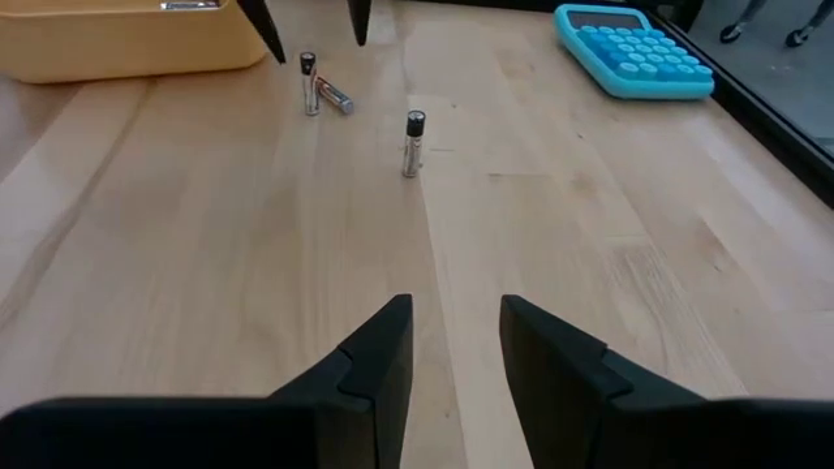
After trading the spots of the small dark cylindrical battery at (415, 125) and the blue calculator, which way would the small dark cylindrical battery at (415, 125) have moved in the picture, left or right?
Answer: Right.
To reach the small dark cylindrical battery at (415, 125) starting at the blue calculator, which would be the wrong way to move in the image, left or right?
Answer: Right.
